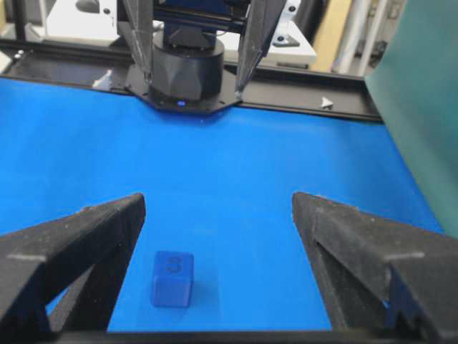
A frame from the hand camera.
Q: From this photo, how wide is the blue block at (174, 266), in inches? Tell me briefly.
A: Side to side, the width of the blue block at (174, 266) is about 1.4 inches.
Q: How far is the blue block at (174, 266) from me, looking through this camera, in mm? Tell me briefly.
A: The blue block at (174, 266) lies at roughly 439 millimetres from the camera.
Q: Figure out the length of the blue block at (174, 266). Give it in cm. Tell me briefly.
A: The length of the blue block at (174, 266) is about 5.1 centimetres.
